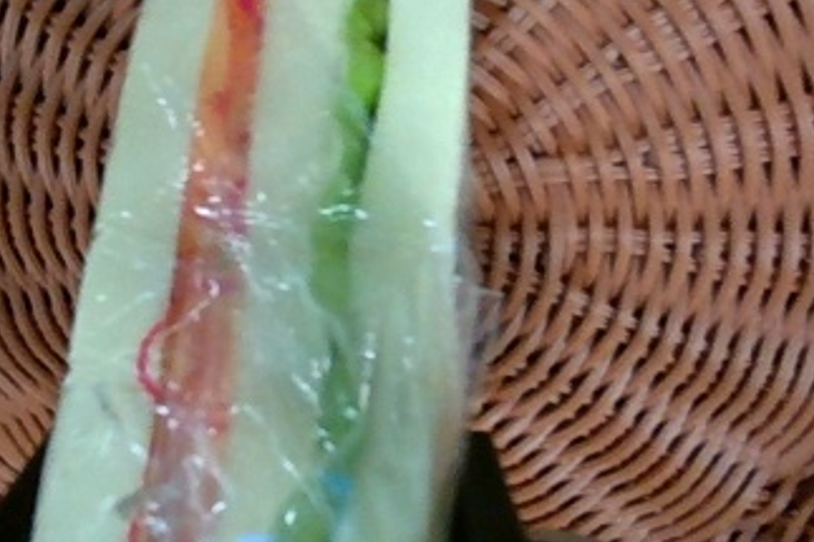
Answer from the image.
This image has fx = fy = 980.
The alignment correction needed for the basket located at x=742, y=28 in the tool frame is 3.4 inches to the right and 2.7 inches up.
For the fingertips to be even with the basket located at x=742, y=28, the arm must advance 1.2 inches.
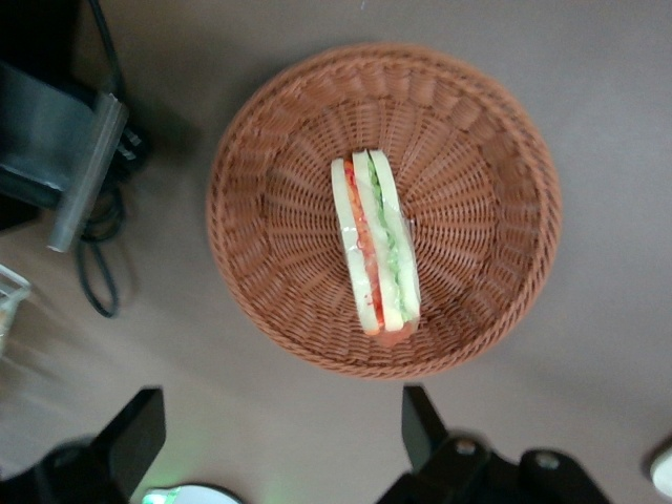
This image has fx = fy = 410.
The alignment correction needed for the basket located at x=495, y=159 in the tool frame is 5.7 inches to the right and 4.1 inches up.
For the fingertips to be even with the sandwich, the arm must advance 6.3 inches.
